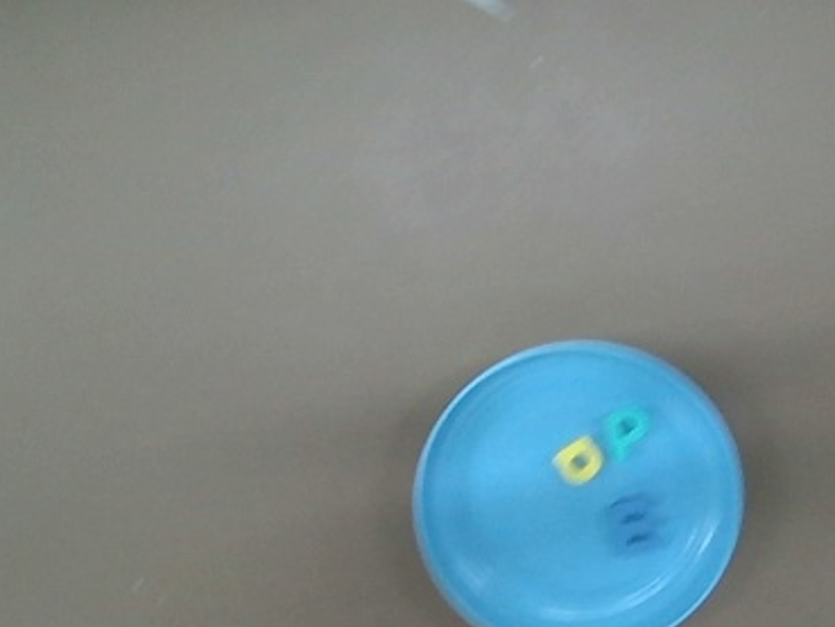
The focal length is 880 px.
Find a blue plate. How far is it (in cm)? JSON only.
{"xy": [578, 481], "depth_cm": 54.9}
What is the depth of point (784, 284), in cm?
53.8
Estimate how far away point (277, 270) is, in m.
0.539
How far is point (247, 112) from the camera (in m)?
0.527
